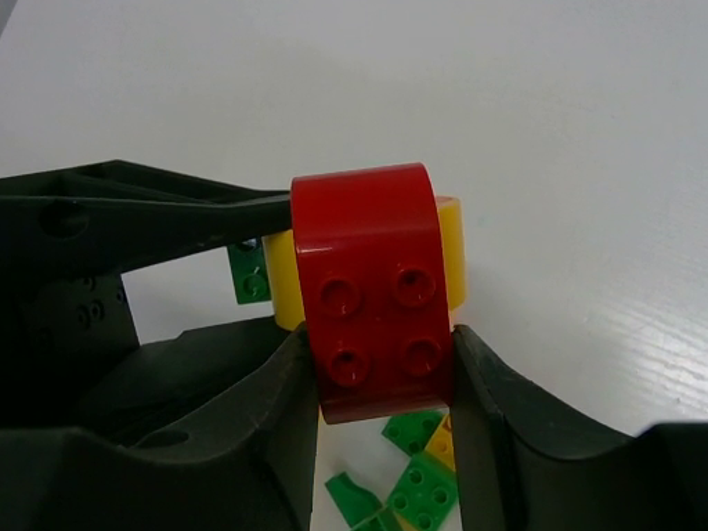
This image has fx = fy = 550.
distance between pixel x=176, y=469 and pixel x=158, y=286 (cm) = 42
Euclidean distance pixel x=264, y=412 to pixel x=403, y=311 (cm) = 4
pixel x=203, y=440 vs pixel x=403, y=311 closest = pixel x=203, y=440
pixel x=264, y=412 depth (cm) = 9
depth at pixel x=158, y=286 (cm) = 45
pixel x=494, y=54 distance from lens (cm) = 36
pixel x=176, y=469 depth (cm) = 5
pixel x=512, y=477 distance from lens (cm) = 7
